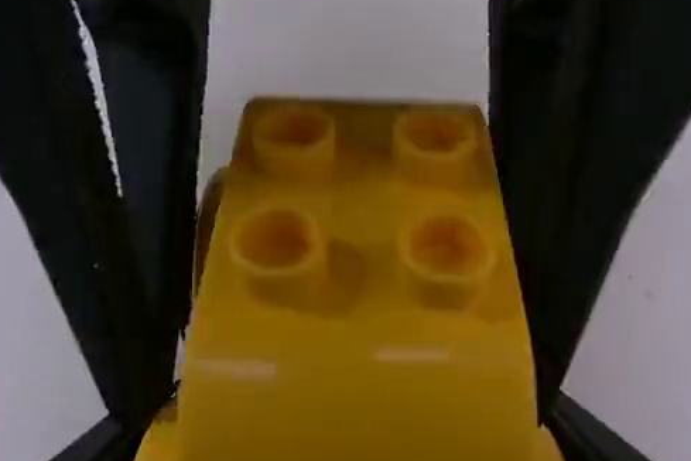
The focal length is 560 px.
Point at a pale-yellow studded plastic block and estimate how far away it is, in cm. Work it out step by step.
Position in the image: (355, 399)
Opposite edges: (195, 322), (524, 322)
Size in the image = 524 - 195 = 329 px
Real size ≈ 3.4 cm
Distance from the camera = focal length · real size / size in the image = 560 · 3.4 / 329 = 5.8 cm
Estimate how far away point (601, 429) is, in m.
0.073
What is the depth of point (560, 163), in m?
0.060
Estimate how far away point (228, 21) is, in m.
0.197
